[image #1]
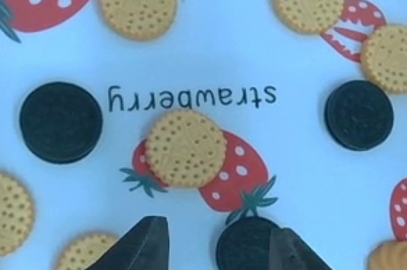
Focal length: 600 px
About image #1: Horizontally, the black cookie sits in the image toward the left.
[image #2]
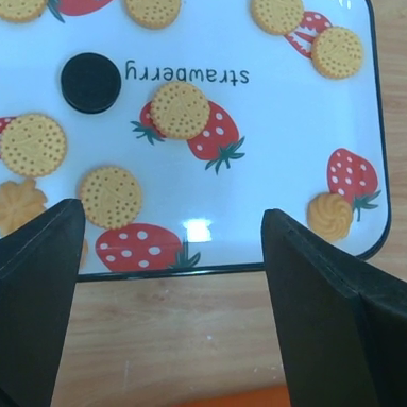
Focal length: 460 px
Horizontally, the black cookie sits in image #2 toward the left.
